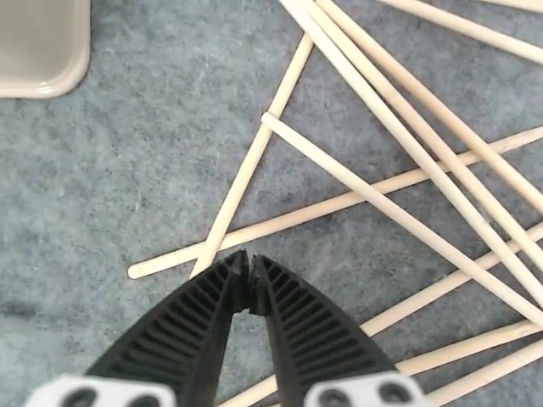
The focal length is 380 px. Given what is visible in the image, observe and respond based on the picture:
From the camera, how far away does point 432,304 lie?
16.3cm

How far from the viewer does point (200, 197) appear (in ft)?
0.540

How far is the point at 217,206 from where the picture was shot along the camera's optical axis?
0.164 m

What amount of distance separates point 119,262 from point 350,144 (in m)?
0.110

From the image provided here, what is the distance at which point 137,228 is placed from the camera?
6.39 inches

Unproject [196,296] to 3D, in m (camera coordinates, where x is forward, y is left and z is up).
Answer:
(0.110, 0.020, -0.028)

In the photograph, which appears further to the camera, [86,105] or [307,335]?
[86,105]

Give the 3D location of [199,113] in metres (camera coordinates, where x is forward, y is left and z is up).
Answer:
(0.168, 0.030, 0.038)

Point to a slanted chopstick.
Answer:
[254,160]

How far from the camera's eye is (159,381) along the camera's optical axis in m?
0.080

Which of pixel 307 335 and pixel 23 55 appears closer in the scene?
pixel 307 335

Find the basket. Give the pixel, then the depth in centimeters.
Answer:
[42, 51], 14.4 centimeters

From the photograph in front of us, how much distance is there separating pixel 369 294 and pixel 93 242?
0.117 metres

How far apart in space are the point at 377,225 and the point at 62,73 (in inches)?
5.77

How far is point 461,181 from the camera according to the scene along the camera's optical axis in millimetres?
165

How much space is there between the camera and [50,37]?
147mm

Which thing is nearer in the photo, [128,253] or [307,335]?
[307,335]

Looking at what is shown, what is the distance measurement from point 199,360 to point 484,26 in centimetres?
18.4

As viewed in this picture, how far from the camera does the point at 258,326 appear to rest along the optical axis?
16.0 centimetres
